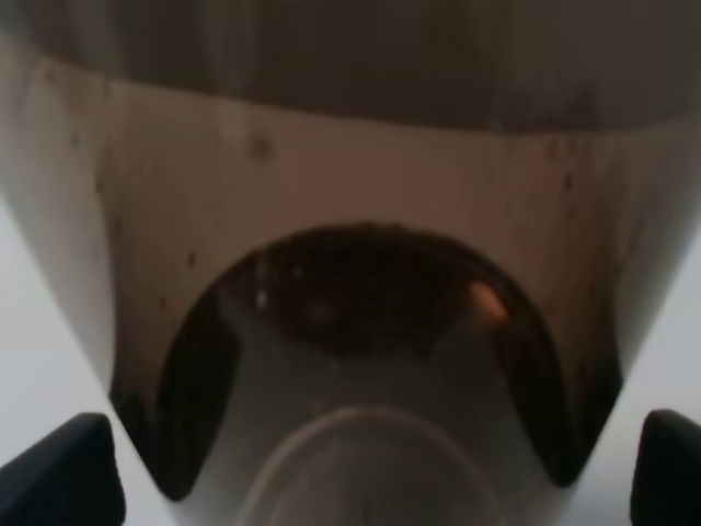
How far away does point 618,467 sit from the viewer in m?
0.20
